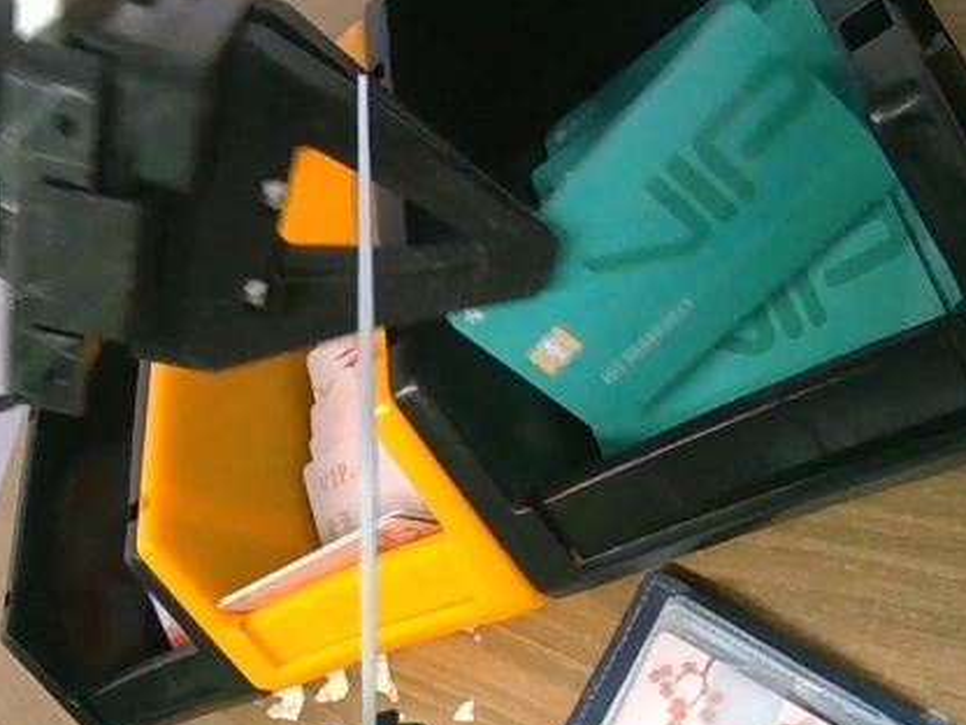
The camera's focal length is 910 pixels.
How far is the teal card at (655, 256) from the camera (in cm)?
18.5
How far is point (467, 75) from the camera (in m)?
0.285
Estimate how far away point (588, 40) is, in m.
0.280
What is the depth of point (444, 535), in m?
0.237
